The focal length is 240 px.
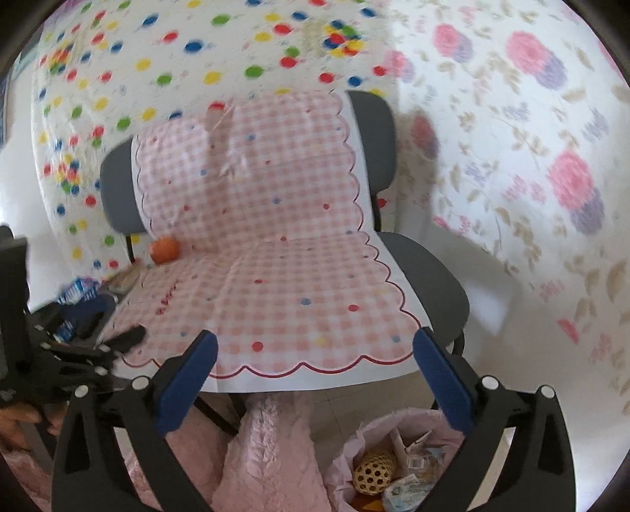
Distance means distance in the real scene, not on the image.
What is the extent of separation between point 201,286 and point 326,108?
1.534 ft

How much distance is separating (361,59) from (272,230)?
63.5 cm

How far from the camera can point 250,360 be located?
0.292 m

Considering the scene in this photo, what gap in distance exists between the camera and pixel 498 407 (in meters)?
0.048

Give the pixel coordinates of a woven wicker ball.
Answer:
(373, 472)

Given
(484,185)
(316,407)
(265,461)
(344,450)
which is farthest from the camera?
(316,407)

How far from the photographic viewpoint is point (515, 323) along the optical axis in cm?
43.1

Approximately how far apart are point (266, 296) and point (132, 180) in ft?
1.615

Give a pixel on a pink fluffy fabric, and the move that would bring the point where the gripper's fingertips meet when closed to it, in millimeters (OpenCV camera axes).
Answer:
(271,453), offset (-61, 227, 136)

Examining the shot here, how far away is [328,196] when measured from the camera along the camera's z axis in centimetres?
54.9

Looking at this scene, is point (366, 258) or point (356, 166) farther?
point (356, 166)

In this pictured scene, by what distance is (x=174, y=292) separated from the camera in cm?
41.3

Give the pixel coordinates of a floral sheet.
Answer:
(531, 118)

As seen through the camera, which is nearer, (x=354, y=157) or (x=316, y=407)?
(x=354, y=157)

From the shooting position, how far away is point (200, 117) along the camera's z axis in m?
0.442

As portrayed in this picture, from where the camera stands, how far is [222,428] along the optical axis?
0.349 metres

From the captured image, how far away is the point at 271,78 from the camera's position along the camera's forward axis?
54.4cm

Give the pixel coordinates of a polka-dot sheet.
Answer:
(157, 71)

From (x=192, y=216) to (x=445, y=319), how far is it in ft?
1.846

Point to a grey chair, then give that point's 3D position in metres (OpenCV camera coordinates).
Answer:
(432, 292), at (0.189, 0.041, 0.353)

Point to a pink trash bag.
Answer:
(354,444)

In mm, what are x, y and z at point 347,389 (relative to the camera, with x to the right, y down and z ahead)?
(104, 386, 689)

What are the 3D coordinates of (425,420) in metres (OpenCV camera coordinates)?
(0.208, 0.289, 0.353)
